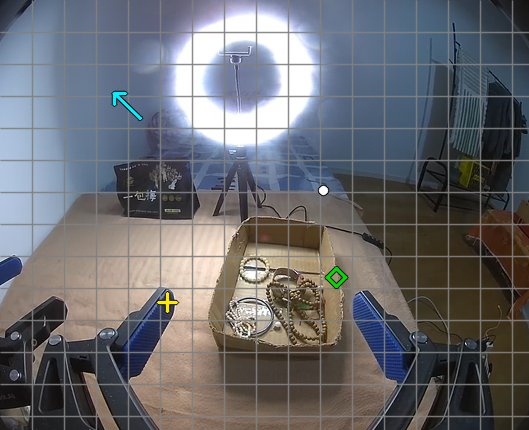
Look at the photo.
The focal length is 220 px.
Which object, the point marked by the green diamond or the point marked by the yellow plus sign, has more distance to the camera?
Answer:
The point marked by the green diamond.
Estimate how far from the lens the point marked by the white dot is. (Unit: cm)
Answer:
74.5 cm.
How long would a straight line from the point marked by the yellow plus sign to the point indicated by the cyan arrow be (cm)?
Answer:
109.2 cm.
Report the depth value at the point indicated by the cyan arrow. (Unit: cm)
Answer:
70.6 cm.
